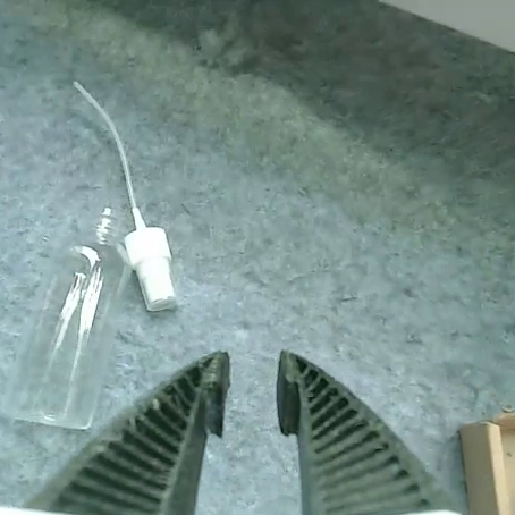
If this photo were printed as a transparency, would the bottle located at (53,388) appear on the right or left when viewed face-down?
Answer:
Right
To put the bottle located at (53,388) at the image centre by turning the camera, should the camera turn left or right?
Answer:
Left
